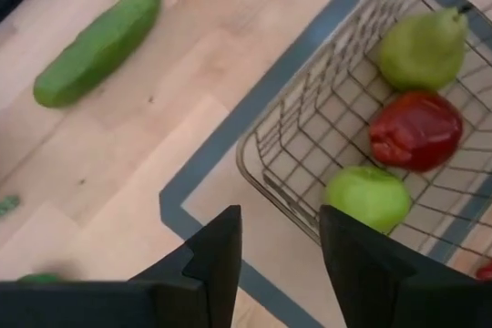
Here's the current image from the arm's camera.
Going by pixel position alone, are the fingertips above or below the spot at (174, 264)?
Above.
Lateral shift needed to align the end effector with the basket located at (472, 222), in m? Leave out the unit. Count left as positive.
-0.243
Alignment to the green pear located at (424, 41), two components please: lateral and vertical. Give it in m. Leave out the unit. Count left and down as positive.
-0.145, -0.072
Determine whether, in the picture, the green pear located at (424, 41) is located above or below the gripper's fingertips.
Above.
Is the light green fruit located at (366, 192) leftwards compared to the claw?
No.
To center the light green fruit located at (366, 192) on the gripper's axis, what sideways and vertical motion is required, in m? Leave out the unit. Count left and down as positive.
-0.090, 0.055
